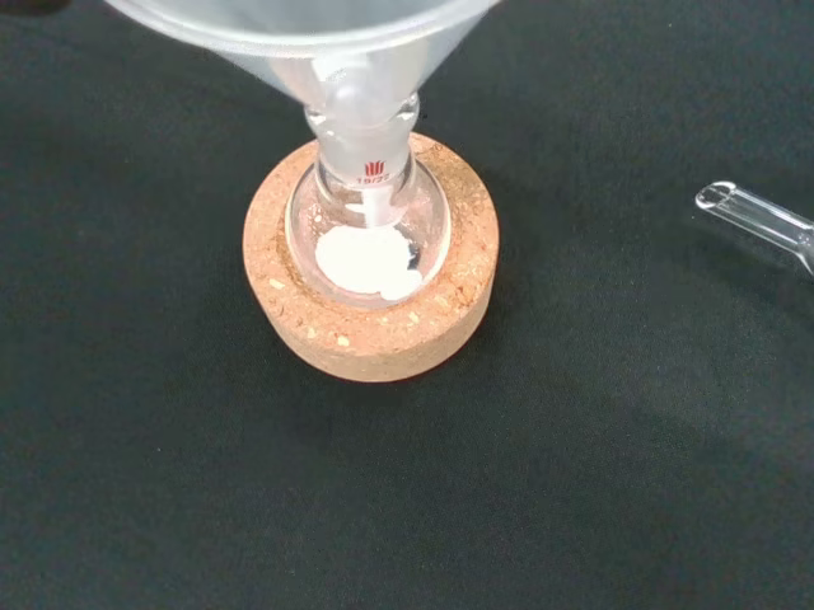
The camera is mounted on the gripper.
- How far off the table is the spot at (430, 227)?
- about 36 mm
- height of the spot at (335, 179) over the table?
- about 76 mm
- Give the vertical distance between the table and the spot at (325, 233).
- about 41 mm
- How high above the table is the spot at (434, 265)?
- about 31 mm
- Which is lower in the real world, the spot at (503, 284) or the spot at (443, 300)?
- the spot at (503, 284)
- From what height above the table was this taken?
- about 238 mm
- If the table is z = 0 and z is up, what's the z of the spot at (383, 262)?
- about 36 mm
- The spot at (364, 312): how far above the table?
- about 29 mm
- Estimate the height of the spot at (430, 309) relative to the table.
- about 29 mm
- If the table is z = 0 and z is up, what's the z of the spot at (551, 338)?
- about 0 mm
